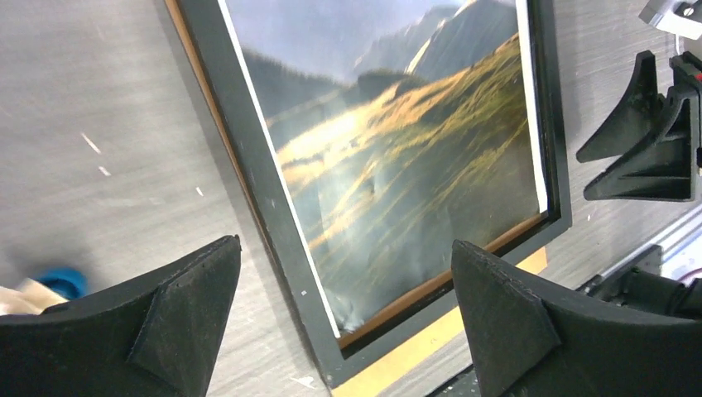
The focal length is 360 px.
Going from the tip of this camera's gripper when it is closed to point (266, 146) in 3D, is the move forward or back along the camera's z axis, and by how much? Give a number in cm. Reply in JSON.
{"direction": "forward", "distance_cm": 9.3}

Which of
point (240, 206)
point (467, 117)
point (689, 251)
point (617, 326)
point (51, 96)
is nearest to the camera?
point (617, 326)

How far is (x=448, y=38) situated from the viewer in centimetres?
31.9

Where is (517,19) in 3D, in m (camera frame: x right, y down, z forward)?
(0.167, -0.182, 0.354)

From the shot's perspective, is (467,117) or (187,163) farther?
(467,117)

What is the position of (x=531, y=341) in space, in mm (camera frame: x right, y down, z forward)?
(42, 33, 83)

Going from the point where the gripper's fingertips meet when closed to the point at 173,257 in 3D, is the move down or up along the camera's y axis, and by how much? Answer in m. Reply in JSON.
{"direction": "down", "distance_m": 0.021}

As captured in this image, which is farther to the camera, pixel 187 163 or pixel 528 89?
pixel 528 89

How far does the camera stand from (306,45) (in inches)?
10.26

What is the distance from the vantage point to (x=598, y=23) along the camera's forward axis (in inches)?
16.84

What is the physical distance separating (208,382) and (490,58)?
14.00 inches

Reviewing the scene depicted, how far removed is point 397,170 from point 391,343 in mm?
158

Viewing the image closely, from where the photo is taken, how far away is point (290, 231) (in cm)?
25.8

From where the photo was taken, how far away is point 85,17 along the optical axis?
200 mm

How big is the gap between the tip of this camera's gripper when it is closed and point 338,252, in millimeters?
157

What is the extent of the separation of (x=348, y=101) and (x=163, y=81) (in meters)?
0.131

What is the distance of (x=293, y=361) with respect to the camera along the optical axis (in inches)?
11.92

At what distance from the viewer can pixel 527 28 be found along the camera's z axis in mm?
358

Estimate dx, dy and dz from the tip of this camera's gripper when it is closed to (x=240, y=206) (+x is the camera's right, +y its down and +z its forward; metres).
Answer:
(-0.078, -0.014, 0.111)

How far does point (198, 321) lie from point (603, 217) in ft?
1.858

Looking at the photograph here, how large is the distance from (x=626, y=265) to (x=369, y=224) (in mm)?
484

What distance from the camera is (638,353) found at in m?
0.053

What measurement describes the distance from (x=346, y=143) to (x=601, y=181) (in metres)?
0.250

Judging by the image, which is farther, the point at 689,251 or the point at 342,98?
the point at 689,251

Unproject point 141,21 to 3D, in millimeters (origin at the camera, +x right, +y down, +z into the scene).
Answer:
(-125, -108, 212)

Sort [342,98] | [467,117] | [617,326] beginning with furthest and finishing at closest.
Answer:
[467,117], [342,98], [617,326]

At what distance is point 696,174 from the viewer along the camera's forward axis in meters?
0.299
